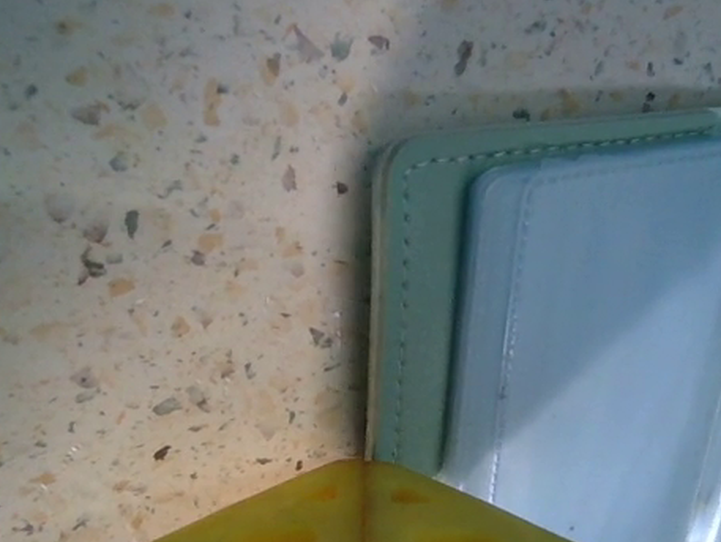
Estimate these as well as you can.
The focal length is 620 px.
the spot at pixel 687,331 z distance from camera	4in.
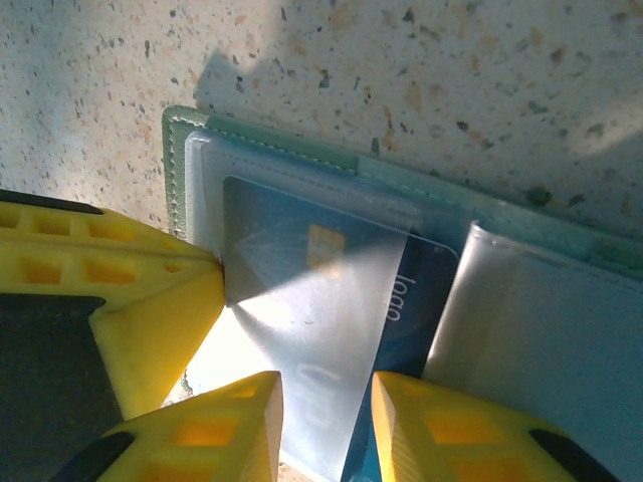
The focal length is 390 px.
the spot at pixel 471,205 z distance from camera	3in.
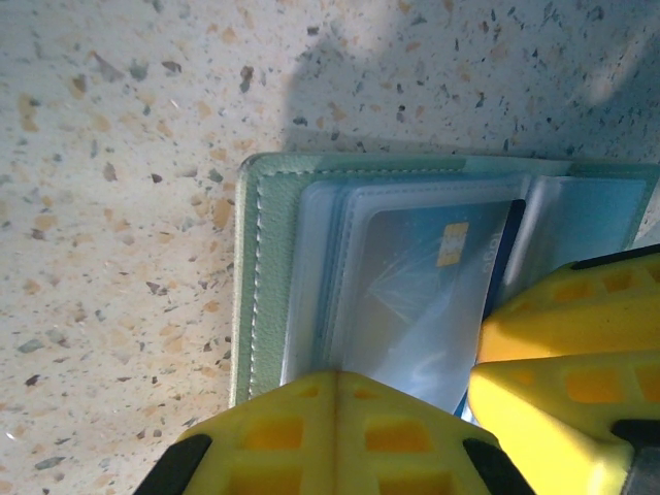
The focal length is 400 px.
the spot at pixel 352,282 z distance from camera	3in.
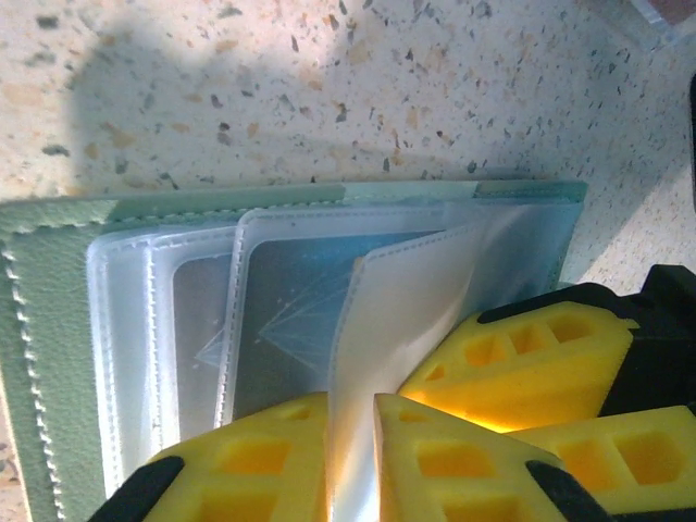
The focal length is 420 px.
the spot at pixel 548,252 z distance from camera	6in.
